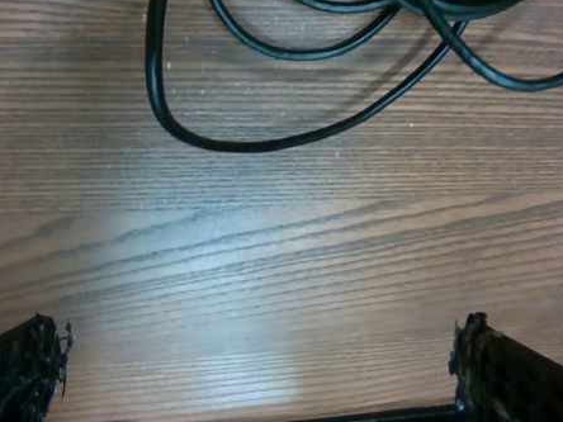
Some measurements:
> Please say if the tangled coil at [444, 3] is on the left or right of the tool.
right
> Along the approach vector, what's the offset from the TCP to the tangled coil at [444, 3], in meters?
around 0.110 m
